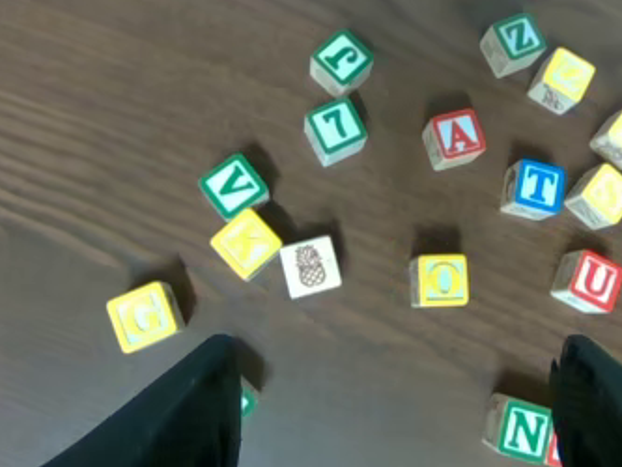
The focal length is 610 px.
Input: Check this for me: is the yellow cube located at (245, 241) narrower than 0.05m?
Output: Yes
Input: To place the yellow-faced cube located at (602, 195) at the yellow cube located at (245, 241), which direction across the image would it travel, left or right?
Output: left
